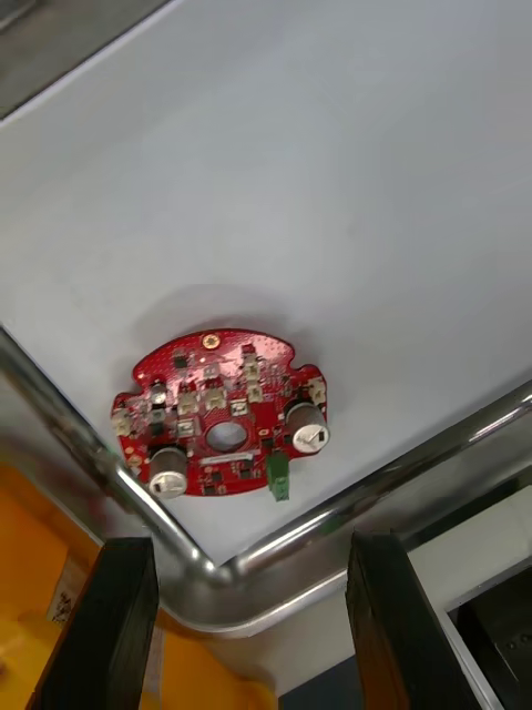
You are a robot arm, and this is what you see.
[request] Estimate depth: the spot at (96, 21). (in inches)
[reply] ~5 in.
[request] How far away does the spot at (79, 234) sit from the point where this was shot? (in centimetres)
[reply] ~16 cm.
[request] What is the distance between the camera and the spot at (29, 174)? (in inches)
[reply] ~6 in.
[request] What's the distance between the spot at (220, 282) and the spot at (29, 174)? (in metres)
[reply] ~0.08 m.
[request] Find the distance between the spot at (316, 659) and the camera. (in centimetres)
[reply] ~27 cm.
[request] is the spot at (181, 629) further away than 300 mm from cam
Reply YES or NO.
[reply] NO.
